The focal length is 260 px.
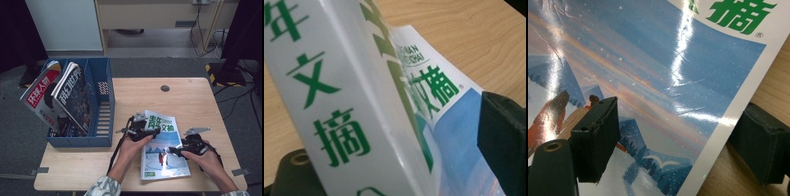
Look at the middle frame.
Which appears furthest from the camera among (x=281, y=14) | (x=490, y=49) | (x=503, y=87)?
(x=490, y=49)

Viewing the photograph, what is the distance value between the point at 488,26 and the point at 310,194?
12.50 inches

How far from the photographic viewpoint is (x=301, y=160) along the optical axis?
0.229 ft

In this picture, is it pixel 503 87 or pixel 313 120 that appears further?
pixel 503 87

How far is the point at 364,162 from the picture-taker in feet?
0.180

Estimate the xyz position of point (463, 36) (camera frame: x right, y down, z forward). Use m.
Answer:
(0.076, -0.069, 0.290)

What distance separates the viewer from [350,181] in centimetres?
5.6

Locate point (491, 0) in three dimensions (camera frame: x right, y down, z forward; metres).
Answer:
(0.140, -0.141, 0.371)

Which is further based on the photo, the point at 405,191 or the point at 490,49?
the point at 490,49

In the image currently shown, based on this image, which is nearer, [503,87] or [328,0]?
[328,0]

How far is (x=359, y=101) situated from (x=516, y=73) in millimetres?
269

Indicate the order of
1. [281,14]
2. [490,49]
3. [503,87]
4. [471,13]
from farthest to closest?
1. [471,13]
2. [490,49]
3. [503,87]
4. [281,14]

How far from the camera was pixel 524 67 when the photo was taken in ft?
0.960

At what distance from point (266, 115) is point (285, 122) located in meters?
0.012

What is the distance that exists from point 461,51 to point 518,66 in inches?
2.83

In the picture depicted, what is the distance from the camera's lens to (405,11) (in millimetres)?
285

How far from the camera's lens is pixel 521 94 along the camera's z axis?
0.260 m

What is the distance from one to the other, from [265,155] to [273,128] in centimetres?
1.8

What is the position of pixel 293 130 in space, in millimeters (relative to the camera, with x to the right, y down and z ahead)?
(-64, 21, 164)

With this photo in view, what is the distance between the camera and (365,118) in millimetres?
54

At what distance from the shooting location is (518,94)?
0.258 meters

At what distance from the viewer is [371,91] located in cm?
5.4
